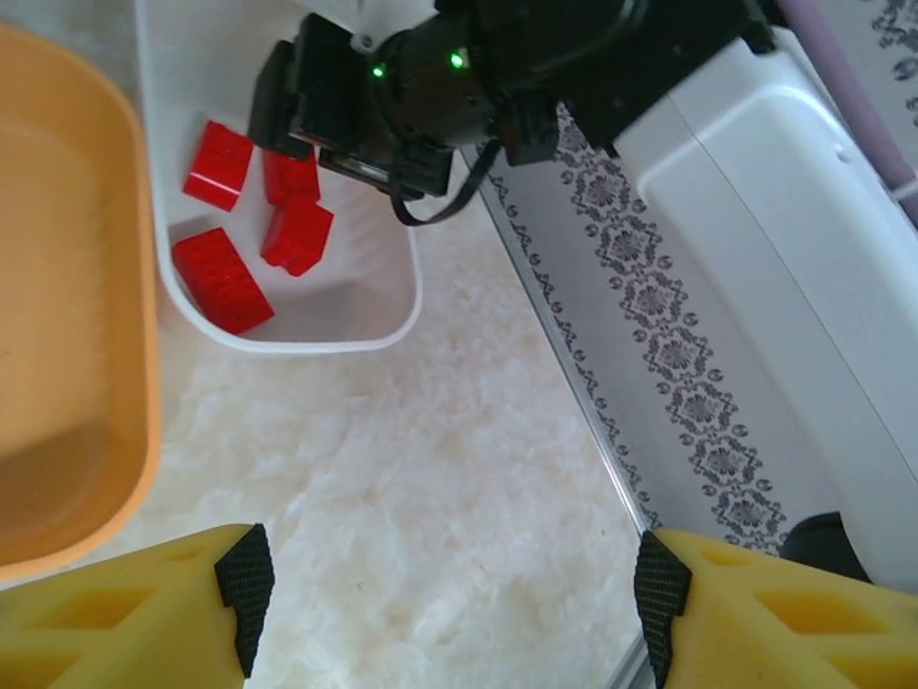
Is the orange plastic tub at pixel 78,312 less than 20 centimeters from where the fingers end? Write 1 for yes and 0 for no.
0
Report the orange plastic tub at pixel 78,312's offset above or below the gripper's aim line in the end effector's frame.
down 4.2 centimeters
